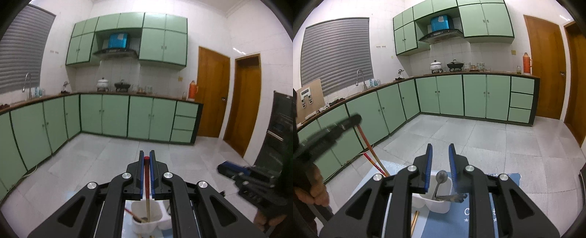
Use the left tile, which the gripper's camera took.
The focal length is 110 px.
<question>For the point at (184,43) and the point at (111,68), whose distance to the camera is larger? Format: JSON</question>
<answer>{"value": "point at (111,68)"}</answer>
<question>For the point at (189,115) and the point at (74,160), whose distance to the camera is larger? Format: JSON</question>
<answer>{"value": "point at (189,115)"}</answer>
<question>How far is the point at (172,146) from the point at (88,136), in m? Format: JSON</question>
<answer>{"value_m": 1.51}</answer>
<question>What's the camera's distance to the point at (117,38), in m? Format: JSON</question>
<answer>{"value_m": 1.57}</answer>
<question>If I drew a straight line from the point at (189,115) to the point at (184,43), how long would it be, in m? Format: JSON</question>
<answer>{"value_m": 1.24}</answer>
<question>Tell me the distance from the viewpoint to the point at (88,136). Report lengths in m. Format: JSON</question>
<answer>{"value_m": 1.85}</answer>
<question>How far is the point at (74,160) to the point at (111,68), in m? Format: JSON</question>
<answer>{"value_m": 1.84}</answer>
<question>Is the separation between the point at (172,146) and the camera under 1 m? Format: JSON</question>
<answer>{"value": false}</answer>
